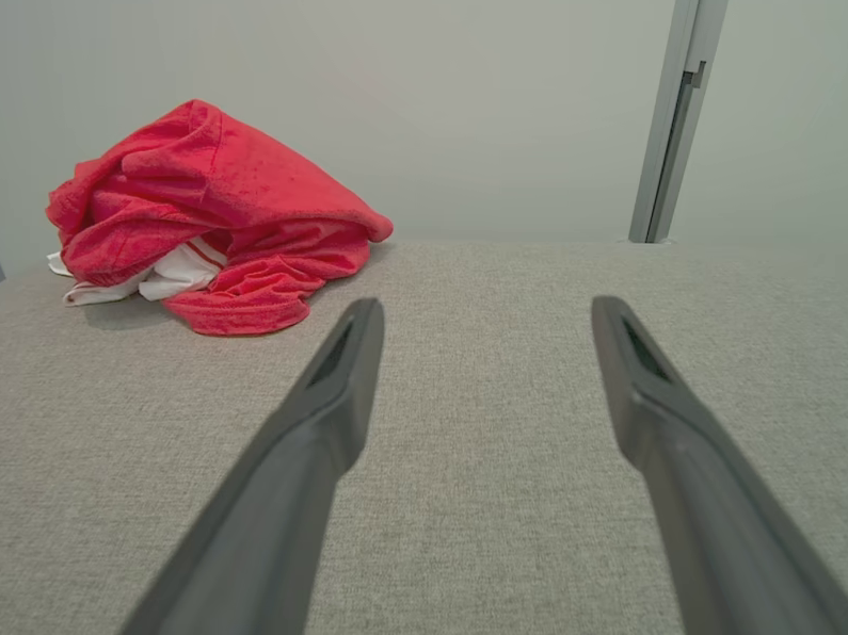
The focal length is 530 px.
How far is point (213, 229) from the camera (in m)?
0.33
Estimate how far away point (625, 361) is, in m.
0.09
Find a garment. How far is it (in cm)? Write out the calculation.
Pixel: (213, 218)
Endpoints: (91, 159), (304, 317)
Span in the image = sqrt((304 - 91)**2 + (317 - 159)**2) = 265 px
Actual span ~ 16.3 cm
Depth = focal length * actual span / span in the image = 530 * 16.3 / 265 = 32.6 cm
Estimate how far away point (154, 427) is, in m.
0.25
